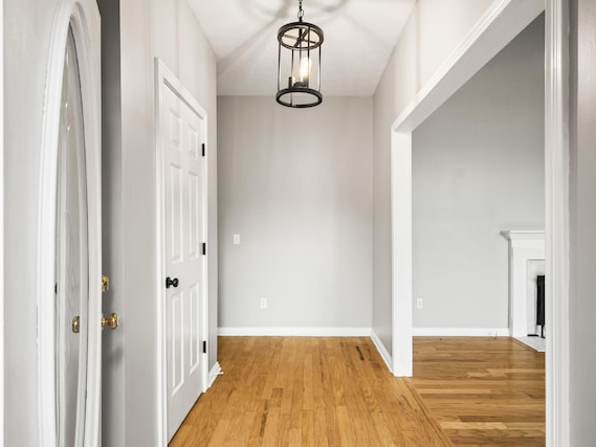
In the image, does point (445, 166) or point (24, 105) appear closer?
point (24, 105)

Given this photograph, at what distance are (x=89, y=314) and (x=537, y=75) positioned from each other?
462 centimetres

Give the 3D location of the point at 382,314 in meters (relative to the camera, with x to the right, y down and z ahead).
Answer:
(0.81, 0.87, 3.61)

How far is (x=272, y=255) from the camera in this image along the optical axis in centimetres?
424

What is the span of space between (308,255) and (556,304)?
3233 millimetres

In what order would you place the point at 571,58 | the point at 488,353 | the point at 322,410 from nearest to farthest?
the point at 571,58 → the point at 322,410 → the point at 488,353

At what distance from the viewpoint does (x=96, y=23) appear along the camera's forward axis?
1.18m

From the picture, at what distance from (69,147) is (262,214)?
10.5ft

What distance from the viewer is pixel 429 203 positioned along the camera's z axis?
4099 mm

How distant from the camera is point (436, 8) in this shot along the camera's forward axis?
2.09 metres

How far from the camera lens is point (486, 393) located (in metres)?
2.74

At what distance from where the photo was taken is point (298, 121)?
4208 mm

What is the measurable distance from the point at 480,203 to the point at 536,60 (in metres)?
1.53

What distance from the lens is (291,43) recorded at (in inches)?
114

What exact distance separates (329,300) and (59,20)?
3.71 metres

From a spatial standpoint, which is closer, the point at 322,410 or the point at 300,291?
the point at 322,410

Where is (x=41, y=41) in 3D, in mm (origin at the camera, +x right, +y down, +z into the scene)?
(-539, -383, 811)

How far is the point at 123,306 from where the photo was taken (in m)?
1.55

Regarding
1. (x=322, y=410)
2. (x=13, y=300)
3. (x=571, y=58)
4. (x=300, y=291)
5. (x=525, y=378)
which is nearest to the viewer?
(x=13, y=300)

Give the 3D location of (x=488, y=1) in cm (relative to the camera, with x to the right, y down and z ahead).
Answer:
(75, -87, 148)

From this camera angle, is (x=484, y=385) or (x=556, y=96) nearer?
(x=556, y=96)

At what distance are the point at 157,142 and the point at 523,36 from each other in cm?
338

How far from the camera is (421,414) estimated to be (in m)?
2.44
